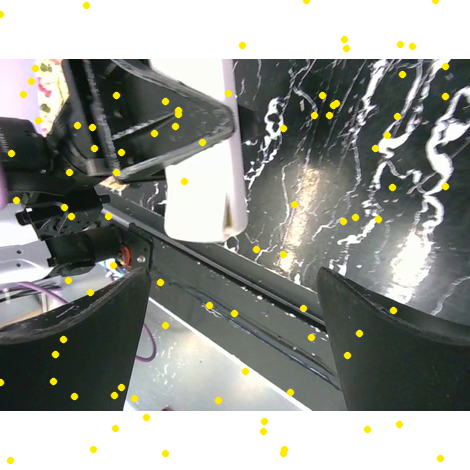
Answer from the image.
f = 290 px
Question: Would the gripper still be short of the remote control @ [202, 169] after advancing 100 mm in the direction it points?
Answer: no

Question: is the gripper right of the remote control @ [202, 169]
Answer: yes

